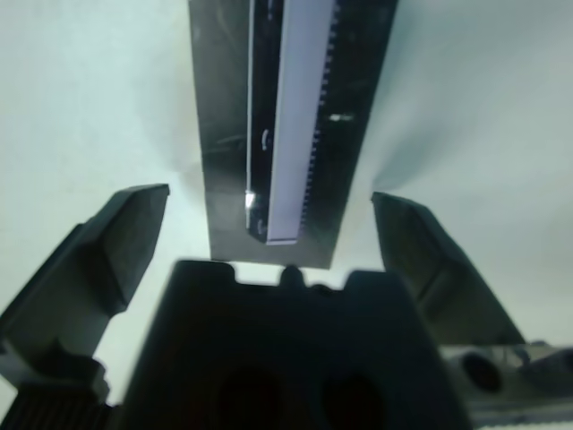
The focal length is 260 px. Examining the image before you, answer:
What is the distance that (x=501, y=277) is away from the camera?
0.168 metres

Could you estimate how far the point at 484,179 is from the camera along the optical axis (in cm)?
13.1

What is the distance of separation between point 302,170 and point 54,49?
11.5 cm

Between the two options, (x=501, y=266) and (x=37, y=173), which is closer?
(x=37, y=173)

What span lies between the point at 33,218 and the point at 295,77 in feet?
0.567

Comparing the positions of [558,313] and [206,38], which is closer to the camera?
[206,38]

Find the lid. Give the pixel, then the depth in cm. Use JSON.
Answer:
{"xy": [291, 125], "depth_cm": 8.9}

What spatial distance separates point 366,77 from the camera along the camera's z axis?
8.1cm

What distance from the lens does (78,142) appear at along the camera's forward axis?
0.129 meters

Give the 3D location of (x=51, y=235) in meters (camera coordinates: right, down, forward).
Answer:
(-0.137, 0.011, 0.161)

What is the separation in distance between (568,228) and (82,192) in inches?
10.87

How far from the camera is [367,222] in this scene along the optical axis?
14.8 centimetres

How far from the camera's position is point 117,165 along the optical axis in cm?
13.4

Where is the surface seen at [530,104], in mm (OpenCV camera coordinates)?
(112, -49, 111)

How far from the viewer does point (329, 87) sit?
83 mm

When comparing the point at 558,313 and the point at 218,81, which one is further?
the point at 558,313

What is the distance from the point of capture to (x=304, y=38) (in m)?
0.076

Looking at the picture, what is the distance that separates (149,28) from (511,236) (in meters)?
0.209
